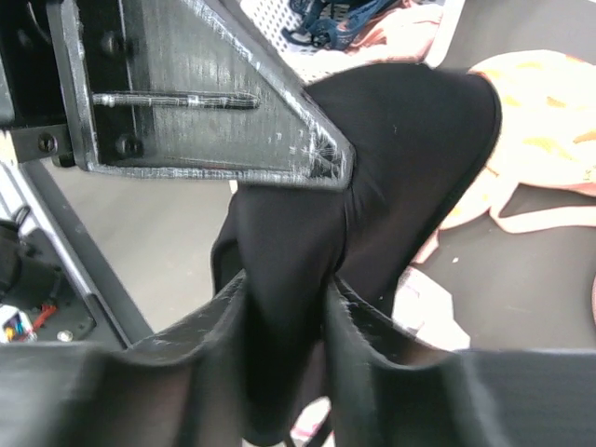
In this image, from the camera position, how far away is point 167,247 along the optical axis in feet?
1.56

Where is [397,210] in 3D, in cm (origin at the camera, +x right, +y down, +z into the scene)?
(3.5, -0.6, 12.8)

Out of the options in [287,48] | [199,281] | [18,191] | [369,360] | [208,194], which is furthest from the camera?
[18,191]

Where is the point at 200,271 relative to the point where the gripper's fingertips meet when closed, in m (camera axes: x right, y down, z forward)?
(-0.116, 0.035, 0.302)

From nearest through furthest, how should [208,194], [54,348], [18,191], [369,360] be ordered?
1. [54,348]
2. [369,360]
3. [208,194]
4. [18,191]

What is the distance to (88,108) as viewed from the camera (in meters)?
0.11

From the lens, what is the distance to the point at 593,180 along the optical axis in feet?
1.15

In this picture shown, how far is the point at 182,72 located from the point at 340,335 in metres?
0.09

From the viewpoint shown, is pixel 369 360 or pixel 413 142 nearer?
pixel 369 360

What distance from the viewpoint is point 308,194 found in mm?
116

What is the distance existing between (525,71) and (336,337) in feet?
1.46

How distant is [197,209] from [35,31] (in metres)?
0.38

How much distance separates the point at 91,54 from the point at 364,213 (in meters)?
0.09

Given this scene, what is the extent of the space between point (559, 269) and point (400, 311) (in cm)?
16.7

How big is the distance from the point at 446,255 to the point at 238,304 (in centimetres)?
33.8

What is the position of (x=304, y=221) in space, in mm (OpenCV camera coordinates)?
(2, -2, 117)

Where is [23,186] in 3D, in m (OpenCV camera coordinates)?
(-0.440, -0.064, 0.579)

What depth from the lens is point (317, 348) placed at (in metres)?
0.13

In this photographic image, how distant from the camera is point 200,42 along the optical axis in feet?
0.34

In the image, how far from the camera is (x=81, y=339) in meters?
0.44

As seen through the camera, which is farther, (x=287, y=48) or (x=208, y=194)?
(x=287, y=48)

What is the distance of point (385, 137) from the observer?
0.12 m

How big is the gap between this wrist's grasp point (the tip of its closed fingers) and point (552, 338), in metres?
0.32

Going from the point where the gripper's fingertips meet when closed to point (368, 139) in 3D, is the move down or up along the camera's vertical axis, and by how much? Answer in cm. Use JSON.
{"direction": "up", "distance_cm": 4.7}

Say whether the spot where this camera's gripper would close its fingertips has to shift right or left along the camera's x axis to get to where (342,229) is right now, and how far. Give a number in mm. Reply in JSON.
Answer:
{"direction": "right", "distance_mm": 18}

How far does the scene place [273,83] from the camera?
0.10 metres
